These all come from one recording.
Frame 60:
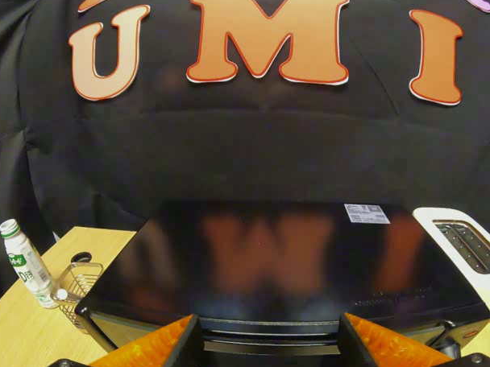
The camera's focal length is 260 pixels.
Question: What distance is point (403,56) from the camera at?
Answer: about 45.2 cm

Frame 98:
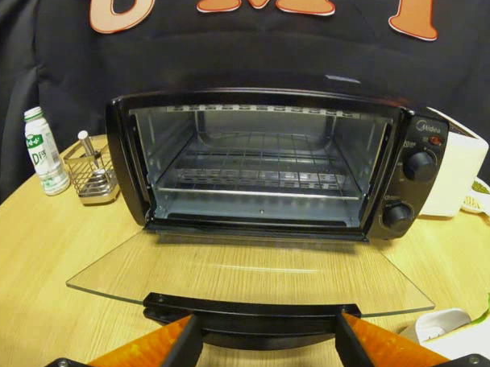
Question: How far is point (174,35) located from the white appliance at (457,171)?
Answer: about 73.9 cm

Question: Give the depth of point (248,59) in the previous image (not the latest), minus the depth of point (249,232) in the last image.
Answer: 22.8 cm

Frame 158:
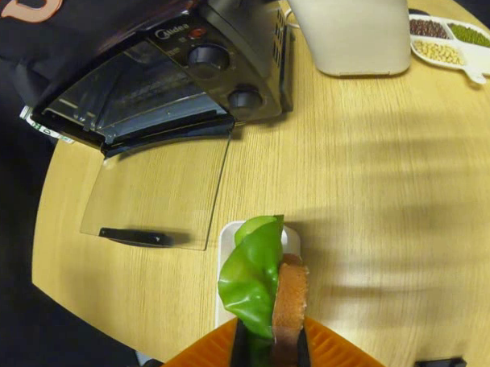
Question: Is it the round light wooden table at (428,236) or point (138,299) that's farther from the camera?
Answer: point (138,299)

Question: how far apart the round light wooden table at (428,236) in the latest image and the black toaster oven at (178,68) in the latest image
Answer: about 29.9 cm

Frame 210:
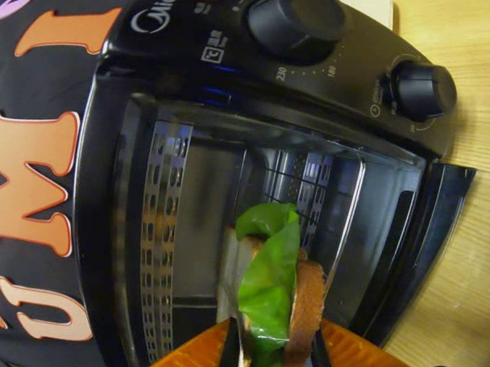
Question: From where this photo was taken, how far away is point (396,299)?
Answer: about 12.9 cm

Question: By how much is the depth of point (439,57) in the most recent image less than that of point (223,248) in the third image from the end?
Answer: 14.6 cm

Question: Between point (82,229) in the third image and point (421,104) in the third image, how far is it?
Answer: about 58.3 cm

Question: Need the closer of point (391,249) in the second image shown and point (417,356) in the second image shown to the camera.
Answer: point (417,356) in the second image shown

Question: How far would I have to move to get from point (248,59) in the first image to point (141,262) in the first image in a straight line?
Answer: about 50.5 cm

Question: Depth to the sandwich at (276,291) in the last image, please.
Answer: about 9.8 cm

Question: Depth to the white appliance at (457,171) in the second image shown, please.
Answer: about 29.3 cm

